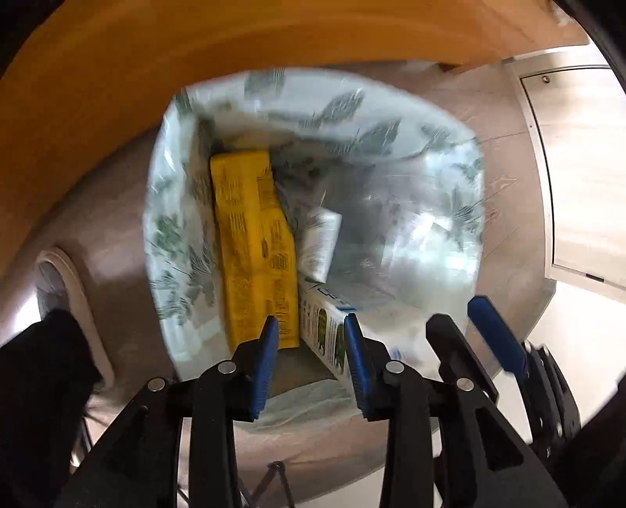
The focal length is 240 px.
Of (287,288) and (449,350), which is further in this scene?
(287,288)

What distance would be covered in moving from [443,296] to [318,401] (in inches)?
5.89

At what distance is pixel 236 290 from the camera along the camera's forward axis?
0.228m

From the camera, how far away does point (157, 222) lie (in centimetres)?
10.5

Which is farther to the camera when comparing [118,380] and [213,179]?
[118,380]

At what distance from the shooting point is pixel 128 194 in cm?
26.7

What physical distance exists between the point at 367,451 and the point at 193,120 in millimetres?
809

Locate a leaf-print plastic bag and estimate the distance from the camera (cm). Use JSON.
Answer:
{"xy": [172, 234], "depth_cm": 11.7}

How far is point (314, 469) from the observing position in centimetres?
49.6

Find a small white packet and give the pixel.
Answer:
(321,242)

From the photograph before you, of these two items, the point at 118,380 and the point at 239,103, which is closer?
the point at 239,103

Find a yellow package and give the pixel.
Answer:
[254,242]

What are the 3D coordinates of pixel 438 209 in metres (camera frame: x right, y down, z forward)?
(0.103, -0.043, 0.171)

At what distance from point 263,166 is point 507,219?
2.238ft

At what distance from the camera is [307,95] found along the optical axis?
0.109 metres

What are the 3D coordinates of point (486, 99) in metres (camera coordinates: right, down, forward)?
(0.500, -0.462, 0.421)

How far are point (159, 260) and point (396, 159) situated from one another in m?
0.194

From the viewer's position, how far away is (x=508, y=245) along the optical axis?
1.740 ft

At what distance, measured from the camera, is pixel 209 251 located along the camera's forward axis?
0.181 meters

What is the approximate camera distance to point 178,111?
0.090m
